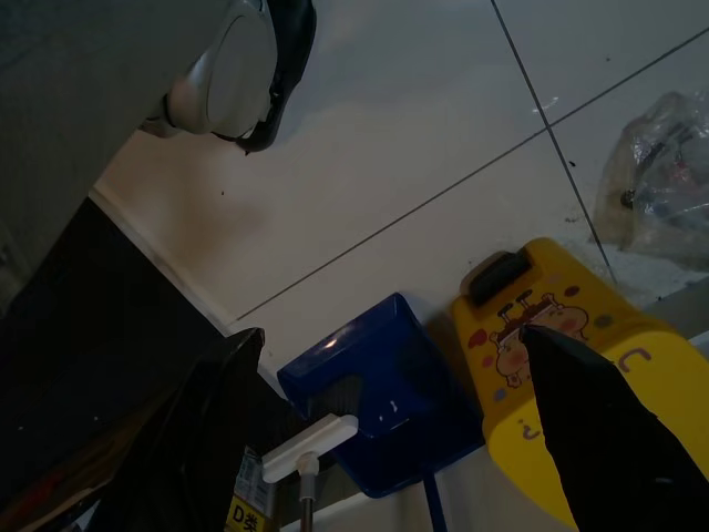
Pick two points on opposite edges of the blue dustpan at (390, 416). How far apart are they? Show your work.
True size ≈ 27.1 cm
Endpoints: (335, 332), (428, 473)
Apparent size = √((428 − 335)² + (473 − 332)²) = 169 px
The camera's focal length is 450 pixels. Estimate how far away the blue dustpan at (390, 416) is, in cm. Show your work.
Depth = focal length × true size / apparent size = 450 × 27.1 / 169 = 72.2 cm
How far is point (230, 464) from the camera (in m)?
0.087
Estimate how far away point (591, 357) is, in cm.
8.9
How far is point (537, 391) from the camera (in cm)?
10.7
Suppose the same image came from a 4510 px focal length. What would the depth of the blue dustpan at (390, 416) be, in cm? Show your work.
Depth = focal length × true size / apparent size = 4510 × 27.1 / 169 = 723.2 cm
